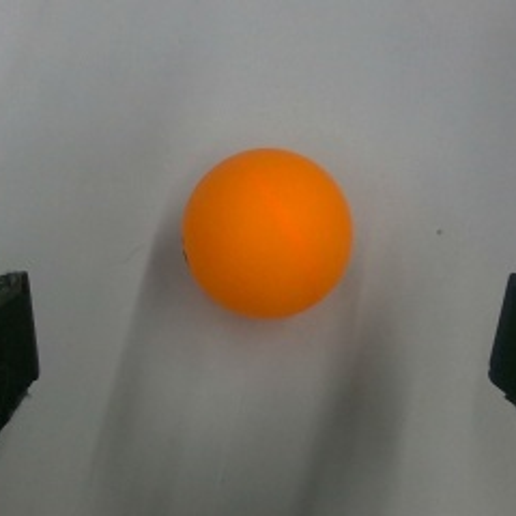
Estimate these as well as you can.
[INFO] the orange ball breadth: 3.7 cm.
